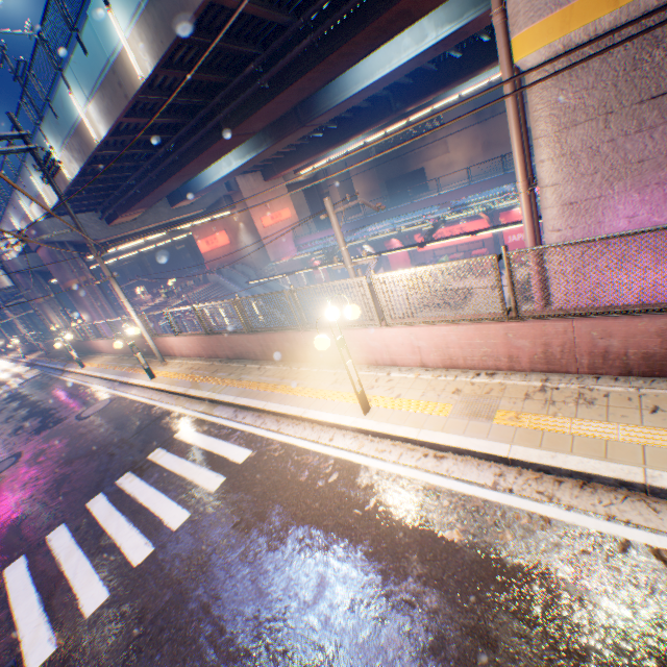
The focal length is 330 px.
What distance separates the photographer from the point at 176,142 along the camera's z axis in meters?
16.2

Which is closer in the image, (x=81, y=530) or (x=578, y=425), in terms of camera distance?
(x=578, y=425)

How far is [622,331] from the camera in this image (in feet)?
15.6

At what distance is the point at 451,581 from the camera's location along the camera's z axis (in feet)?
12.0

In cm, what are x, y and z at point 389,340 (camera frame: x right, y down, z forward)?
(123, 15, 737)

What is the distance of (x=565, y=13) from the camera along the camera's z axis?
4.65 meters

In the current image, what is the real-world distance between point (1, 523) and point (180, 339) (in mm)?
7459

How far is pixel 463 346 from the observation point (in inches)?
251

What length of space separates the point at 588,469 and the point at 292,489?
168 inches

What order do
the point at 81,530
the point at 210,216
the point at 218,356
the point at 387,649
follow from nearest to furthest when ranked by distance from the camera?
the point at 387,649
the point at 81,530
the point at 218,356
the point at 210,216

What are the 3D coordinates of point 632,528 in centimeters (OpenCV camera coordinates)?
(314, 206, 351)

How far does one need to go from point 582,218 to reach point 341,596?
22.3 feet

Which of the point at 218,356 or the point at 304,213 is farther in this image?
the point at 304,213

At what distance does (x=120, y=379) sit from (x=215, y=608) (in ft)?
44.6

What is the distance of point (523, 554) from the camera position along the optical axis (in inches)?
143

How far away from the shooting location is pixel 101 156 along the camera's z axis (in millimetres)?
16469

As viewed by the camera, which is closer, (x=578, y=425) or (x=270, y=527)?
(x=578, y=425)

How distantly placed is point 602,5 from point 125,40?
41.7 ft

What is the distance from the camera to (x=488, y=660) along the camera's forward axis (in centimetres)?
301

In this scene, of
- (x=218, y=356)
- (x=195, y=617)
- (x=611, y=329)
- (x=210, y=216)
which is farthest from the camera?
(x=210, y=216)

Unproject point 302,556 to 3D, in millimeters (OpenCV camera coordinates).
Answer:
(-419, 3031, 4543)

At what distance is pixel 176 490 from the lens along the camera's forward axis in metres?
6.80

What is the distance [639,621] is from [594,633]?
386mm
